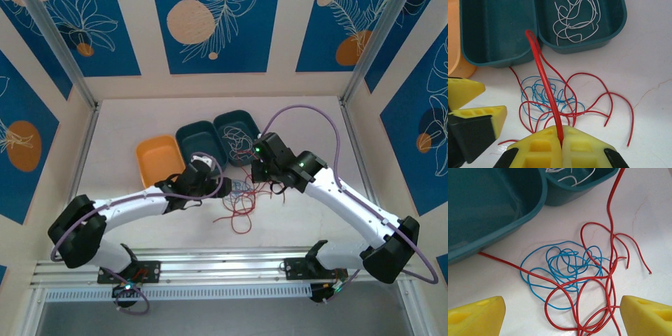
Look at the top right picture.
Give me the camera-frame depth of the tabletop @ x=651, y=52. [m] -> 0.284 m
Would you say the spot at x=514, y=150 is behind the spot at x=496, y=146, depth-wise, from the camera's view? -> no
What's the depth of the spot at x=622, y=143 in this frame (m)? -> 0.268 m
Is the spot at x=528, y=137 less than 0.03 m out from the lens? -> no
